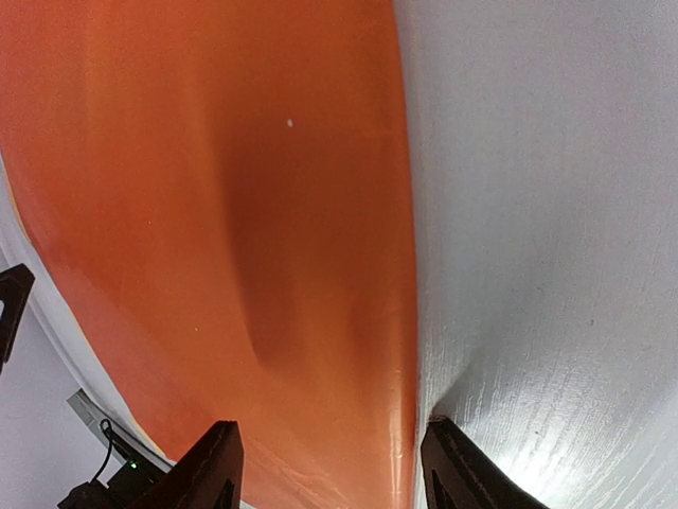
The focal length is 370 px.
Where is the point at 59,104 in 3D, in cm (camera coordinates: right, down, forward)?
(-11.1, -6.1, 11.2)

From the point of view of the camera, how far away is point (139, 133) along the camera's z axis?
3.61 inches

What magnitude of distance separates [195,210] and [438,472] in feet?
0.319

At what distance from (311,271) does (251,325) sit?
0.035 m

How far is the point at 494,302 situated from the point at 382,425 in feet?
0.183

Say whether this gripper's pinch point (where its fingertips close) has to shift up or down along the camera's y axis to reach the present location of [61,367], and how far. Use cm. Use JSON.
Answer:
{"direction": "down", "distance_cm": 13.0}

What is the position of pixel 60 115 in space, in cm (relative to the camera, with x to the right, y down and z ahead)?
(-11.2, -5.8, 11.5)

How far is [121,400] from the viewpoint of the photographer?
307 mm

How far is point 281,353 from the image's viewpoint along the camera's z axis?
0.348ft

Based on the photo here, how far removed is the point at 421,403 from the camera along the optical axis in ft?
0.295

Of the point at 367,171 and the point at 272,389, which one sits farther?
the point at 272,389

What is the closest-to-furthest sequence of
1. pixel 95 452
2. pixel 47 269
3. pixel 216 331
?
pixel 216 331
pixel 47 269
pixel 95 452

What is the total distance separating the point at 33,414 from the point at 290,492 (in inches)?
20.63

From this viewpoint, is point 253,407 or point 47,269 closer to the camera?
point 253,407

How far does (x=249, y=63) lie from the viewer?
64 millimetres

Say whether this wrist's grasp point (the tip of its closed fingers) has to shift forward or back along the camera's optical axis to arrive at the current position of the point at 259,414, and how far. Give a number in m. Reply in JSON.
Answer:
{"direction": "forward", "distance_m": 0.044}

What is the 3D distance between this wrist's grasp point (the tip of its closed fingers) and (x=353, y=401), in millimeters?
12

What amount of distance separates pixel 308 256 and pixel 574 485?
0.351 ft

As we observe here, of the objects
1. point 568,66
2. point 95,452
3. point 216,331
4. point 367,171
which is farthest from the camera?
point 95,452

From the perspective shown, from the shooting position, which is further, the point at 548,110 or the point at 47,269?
the point at 47,269

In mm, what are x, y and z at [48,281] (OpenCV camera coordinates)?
(-247, 23, 252)

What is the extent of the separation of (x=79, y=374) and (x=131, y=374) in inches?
11.13

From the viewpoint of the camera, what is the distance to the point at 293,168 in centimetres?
7.1

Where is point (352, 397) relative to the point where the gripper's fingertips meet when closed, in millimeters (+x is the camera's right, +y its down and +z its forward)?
(4, -10, 6)

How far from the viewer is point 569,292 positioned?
57 mm

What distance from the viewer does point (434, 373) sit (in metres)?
0.083

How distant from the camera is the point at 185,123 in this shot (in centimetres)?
8.0
